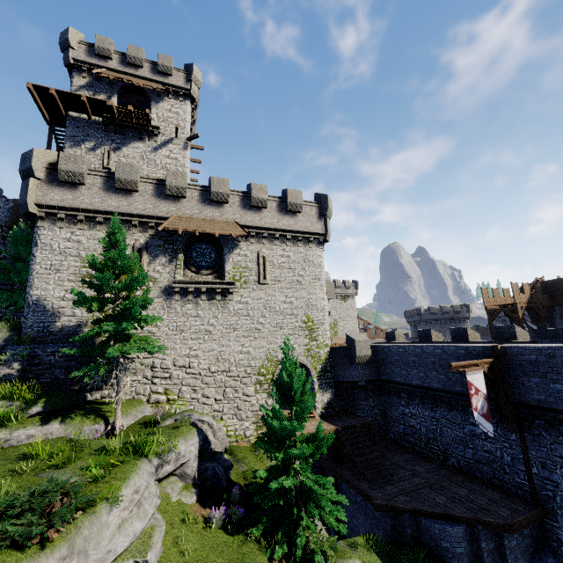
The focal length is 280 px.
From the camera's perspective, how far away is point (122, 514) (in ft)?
27.2

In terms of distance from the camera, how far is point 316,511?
9.98 metres

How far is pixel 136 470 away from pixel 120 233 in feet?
36.5

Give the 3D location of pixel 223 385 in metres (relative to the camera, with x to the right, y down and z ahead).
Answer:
(-3.83, 6.82, 18.41)

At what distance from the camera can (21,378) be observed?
47.3 feet

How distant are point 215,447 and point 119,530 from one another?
635cm

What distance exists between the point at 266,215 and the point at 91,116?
17.8 m

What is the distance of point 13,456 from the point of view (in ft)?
33.7

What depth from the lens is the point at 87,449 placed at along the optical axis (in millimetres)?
10688

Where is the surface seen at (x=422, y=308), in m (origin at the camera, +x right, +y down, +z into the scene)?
(32.29, 6.14, 64.38)

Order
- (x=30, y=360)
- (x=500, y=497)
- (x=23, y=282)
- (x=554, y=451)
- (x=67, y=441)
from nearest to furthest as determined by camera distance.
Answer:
(x=67, y=441)
(x=554, y=451)
(x=500, y=497)
(x=30, y=360)
(x=23, y=282)

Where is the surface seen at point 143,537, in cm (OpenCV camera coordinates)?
(-434, 806, 888)

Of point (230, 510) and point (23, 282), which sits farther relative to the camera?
point (23, 282)

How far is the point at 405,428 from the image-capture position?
19.8 m

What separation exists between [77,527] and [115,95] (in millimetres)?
30796

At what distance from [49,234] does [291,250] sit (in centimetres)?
1584

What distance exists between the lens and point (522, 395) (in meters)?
13.0

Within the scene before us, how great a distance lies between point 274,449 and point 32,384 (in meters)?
12.1

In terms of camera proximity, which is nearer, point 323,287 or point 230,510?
point 230,510

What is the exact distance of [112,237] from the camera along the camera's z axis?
581 inches

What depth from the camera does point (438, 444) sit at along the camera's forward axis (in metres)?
17.4

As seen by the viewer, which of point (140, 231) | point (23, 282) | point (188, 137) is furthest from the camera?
point (188, 137)

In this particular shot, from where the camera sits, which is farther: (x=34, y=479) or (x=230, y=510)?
(x=230, y=510)
